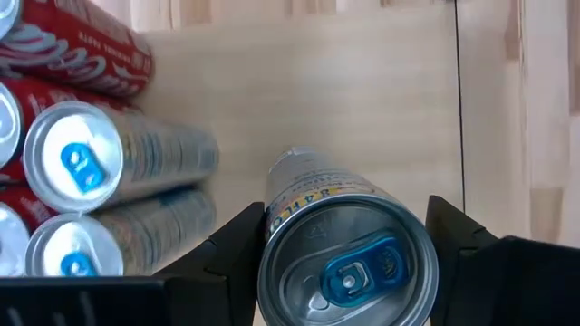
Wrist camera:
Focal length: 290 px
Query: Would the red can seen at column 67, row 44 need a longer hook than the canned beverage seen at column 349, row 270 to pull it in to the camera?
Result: Yes.
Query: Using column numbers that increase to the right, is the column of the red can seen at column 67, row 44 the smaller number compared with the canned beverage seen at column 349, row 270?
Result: Yes.
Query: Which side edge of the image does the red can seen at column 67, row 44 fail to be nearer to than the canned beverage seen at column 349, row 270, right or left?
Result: Right.
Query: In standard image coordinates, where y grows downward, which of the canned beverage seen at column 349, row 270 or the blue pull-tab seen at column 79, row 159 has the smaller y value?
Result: The blue pull-tab.
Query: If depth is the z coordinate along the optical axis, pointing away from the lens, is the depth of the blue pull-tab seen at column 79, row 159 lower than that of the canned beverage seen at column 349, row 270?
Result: No.
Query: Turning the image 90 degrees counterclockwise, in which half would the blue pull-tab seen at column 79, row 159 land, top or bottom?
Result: Bottom.
